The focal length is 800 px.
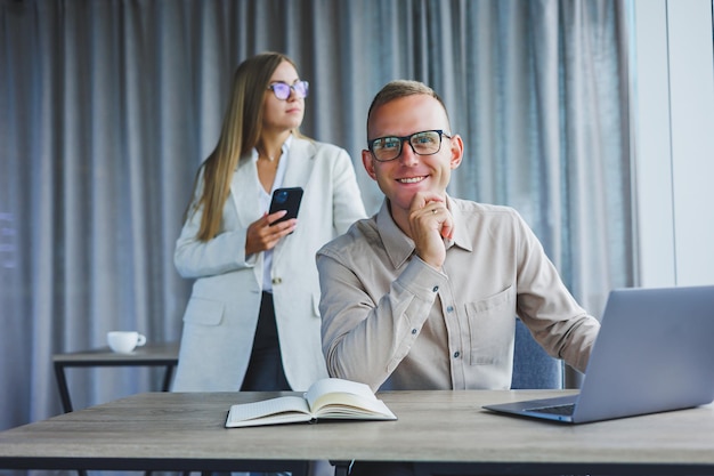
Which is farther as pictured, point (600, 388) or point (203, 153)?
point (203, 153)

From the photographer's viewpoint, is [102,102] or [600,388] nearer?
[600,388]

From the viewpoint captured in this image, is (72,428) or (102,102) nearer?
(72,428)

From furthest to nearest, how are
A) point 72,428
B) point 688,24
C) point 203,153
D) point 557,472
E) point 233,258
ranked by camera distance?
1. point 203,153
2. point 688,24
3. point 233,258
4. point 72,428
5. point 557,472

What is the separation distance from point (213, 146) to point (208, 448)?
3.03 m

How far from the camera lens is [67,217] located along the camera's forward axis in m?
3.99

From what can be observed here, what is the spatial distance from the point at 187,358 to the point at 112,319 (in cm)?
150

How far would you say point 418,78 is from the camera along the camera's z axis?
3.80 metres

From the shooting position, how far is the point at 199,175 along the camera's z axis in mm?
2805

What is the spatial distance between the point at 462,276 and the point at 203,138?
2.53 metres

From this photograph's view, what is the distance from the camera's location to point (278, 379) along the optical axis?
254 centimetres

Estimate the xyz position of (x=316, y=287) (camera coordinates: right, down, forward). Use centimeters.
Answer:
(-13, 16, 260)

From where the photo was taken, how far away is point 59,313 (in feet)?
13.2

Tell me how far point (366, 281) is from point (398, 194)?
0.62 feet

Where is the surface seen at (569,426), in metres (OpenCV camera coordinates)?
(0.29, 0.26, 1.09)

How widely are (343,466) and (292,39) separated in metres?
3.11

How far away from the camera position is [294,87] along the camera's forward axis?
2.67 meters

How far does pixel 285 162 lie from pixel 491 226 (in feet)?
3.73

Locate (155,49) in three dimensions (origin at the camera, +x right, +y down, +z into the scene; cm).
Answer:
(-101, -94, 401)

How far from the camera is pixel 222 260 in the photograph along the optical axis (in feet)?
8.34

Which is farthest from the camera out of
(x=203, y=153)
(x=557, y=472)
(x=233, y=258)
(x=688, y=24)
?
(x=203, y=153)

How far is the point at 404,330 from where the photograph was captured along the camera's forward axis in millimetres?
1454

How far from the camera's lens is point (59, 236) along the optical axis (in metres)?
4.04
